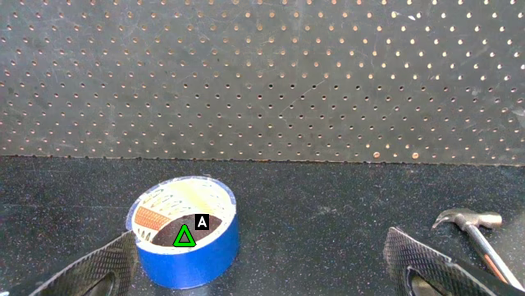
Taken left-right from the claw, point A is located 79 mm left.
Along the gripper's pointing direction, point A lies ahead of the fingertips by 121 mm.
